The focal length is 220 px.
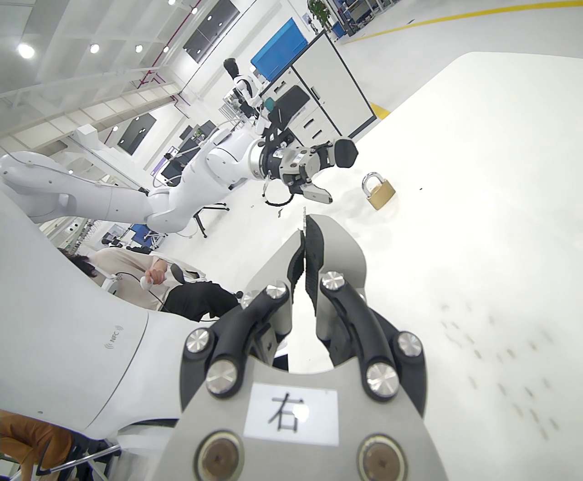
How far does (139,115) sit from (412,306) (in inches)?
256.27

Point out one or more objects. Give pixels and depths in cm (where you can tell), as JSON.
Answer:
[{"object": "padlock", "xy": [379, 191], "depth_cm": 35.7}, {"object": "table", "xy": [478, 135], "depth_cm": 30.7}, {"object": "key", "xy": [304, 215]}]

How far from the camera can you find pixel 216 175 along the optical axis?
44.4 centimetres

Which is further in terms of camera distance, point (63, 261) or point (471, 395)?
point (63, 261)

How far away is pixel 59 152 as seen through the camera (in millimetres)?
3387

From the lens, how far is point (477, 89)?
14.03 inches

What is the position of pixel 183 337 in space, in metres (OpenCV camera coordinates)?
(-0.218, 0.207, 0.420)

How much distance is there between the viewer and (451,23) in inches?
89.97

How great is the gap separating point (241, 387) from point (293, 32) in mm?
2571

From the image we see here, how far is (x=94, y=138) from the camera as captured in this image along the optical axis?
356.5cm

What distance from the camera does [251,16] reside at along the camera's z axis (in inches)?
176.69

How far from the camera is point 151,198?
519mm

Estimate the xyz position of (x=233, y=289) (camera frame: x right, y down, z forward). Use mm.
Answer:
(-597, 568, 2167)

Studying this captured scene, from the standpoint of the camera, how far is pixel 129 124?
4.820 m

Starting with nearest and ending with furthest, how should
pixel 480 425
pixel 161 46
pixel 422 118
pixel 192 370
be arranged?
pixel 192 370, pixel 480 425, pixel 422 118, pixel 161 46

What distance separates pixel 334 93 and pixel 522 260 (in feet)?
7.557

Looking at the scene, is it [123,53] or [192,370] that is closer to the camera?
[192,370]

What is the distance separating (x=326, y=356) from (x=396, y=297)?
0.120 metres
